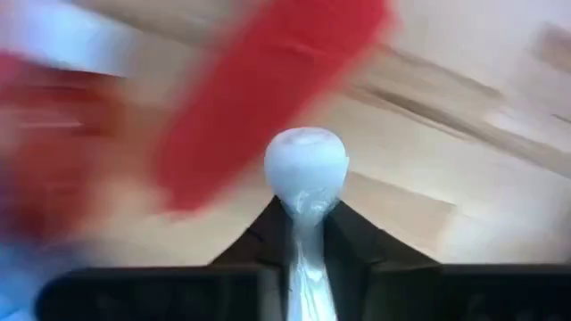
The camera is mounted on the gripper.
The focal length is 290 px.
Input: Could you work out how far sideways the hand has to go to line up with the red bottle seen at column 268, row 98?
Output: 1.9 cm to the left
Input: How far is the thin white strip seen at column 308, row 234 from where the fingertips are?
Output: 1.6 cm
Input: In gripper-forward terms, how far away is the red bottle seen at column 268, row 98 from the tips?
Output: 4.7 cm
